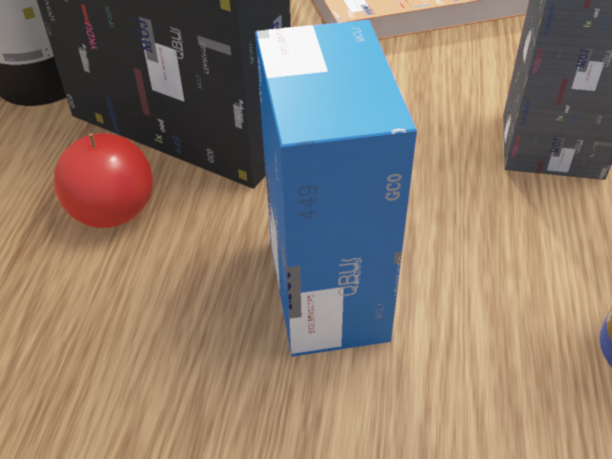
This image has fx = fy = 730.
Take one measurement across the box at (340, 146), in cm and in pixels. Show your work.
Real size ≈ 18.2 cm
Edges: (331, 24), (355, 347)
Size in pixels = sqrt((355 - 331)^2 + (347 - 24)^2) = 324 px
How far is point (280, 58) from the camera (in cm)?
35.5
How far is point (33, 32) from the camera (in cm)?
55.3
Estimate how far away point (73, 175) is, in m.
0.46
